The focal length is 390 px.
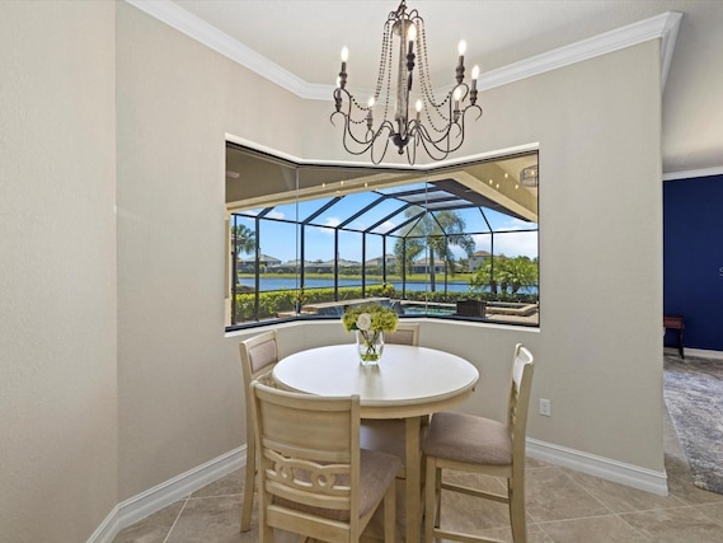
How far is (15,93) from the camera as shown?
1.36 m

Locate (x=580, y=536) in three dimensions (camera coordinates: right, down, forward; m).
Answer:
(1.11, 1.34, 1.96)

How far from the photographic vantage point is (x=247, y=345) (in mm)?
2075

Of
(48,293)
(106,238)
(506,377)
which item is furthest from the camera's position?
(506,377)

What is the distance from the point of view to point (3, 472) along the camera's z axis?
1.30 metres

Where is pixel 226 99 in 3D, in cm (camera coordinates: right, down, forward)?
(-89, -114, 257)

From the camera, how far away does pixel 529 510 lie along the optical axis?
217cm

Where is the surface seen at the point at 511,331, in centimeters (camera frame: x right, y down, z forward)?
(113, 45, 292)

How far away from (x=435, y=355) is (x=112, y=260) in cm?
183

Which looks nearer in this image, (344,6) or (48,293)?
(48,293)

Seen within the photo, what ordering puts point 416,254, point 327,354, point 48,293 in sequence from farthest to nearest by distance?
point 416,254 → point 327,354 → point 48,293

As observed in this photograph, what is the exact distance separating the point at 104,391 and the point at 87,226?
0.80m

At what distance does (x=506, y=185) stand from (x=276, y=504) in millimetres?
2711

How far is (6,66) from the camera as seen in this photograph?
1.32 m

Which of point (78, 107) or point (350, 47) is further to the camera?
point (350, 47)

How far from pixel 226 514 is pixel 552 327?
2384mm

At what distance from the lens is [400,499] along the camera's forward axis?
7.29 ft

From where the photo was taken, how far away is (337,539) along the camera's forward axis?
129cm

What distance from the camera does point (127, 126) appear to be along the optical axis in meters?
2.03

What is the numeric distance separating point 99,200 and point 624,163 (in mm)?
3000

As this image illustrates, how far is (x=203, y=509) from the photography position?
2.18 m

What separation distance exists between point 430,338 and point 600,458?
1.40 m

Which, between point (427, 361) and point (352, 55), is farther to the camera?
point (352, 55)
